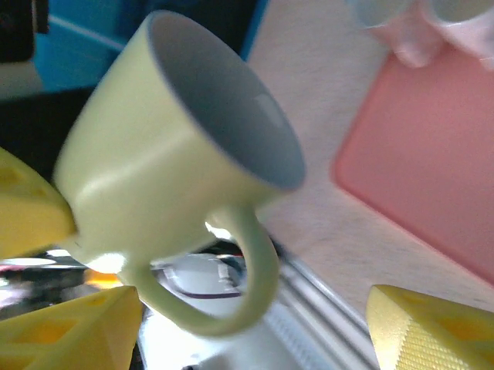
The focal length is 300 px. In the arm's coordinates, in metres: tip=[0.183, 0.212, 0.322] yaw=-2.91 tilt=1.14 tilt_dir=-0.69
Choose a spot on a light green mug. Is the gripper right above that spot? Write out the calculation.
Light green mug: at (181, 144)
Where the gripper would land: (252, 300)
Error right in the image ≈ 0.010 m, ignoring height (the point only appears left of the landing spot because of the viewpoint)
Error up in the image ≈ 0.041 m
Image right, in the arm's axes = (cos(yaw), sin(yaw)) = (cos(-2.91), sin(-2.91)) = (-0.973, -0.230)
Image up, in the arm's axes = (-sin(yaw), cos(yaw)) = (0.230, -0.973)
Move = error right * image right + error up * image up = 0.010 * (-0.973, -0.230) + 0.041 * (0.230, -0.973) = (0.000, -0.042) m
Goal = tip + move = (0.183, 0.212) + (0.000, -0.042) = (0.183, 0.170) m
Length of the move = sqrt(0.000^2 + (-0.042)^2) = 0.042 m
Lined up (within 0.02 m)? 0.042 >= 0.02, so no
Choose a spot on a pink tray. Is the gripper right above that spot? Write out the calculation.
Pink tray: at (415, 157)
Where the gripper would land: (252, 300)
Error right in the image ≈ -0.066 m, ignoring height (the point only appears right of the landing spot because of the viewpoint)
Error up in the image ≈ 0.160 m
Image right, in the arm's axes = (cos(yaw), sin(yaw)) = (cos(-2.91), sin(-2.91)) = (-0.973, -0.230)
Image up, in the arm's axes = (-sin(yaw), cos(yaw)) = (0.230, -0.973)
Move = error right * image right + error up * image up = -0.066 * (-0.973, -0.230) + 0.160 * (0.230, -0.973) = (0.101, -0.141) m
Goal = tip + move = (0.183, 0.212) + (0.101, -0.141) = (0.284, 0.071) m
Length of the move = sqrt(0.101^2 + (-0.141)^2) = 0.173 m
Lined up (within 0.02 m)? 0.173 >= 0.02, so no
